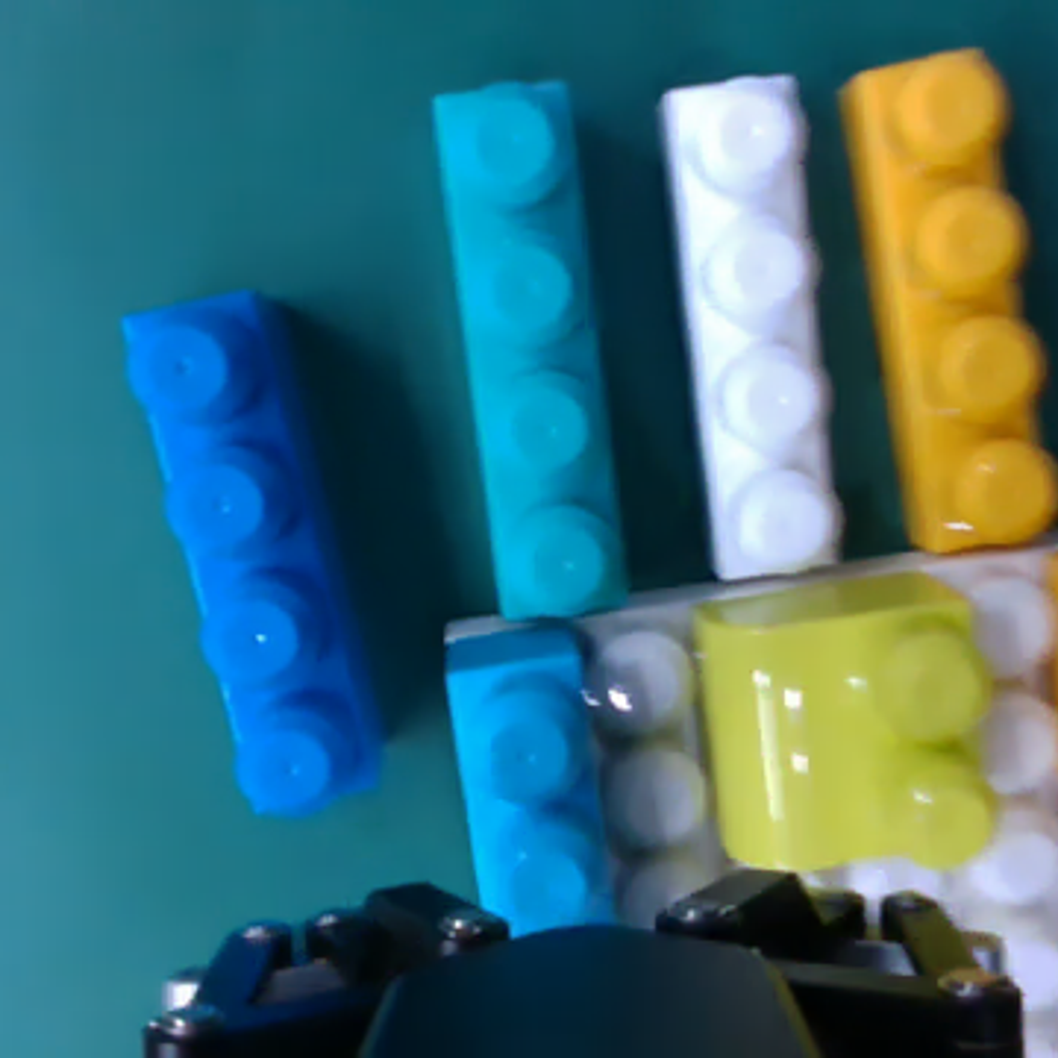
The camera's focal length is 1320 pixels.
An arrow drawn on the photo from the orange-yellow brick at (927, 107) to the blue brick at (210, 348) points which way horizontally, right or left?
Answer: left
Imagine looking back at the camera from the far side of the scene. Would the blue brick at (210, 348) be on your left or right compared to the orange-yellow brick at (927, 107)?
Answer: right
